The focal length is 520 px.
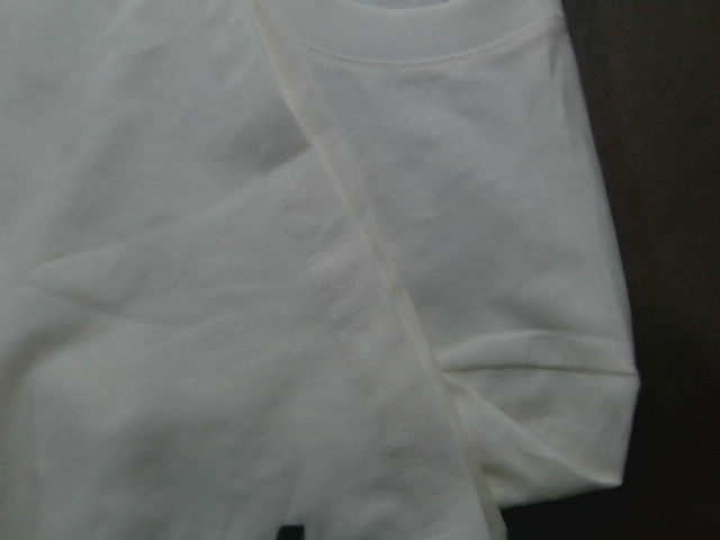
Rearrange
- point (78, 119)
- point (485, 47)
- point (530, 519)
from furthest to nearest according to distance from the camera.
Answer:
1. point (78, 119)
2. point (485, 47)
3. point (530, 519)

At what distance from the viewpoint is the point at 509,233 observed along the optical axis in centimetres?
16.6

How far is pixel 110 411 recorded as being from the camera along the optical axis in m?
0.183

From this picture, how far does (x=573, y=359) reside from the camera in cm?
15.5

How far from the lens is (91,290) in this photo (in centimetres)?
19.5

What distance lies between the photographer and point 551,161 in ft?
0.550

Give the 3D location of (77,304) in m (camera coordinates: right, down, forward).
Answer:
(-0.107, 0.014, 0.195)

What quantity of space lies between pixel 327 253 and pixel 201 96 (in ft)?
0.269

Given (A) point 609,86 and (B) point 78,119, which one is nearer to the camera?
(A) point 609,86

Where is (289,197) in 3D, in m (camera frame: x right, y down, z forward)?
(-0.025, -0.025, 0.184)

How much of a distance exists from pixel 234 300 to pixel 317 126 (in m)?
0.069

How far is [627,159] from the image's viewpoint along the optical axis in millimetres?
163

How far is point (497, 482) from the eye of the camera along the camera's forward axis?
6.07 inches

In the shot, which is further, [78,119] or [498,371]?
[78,119]

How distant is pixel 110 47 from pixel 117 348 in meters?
0.123

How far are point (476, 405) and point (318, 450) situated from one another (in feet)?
0.171

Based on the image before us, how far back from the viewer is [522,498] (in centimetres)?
15.3

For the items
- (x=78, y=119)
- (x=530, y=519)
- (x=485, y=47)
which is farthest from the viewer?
(x=78, y=119)

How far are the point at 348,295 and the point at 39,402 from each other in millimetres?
121

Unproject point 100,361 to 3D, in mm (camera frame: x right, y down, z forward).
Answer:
(-94, 34, 188)

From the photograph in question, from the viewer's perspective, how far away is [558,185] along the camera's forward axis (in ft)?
0.544

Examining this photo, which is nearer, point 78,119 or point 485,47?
point 485,47
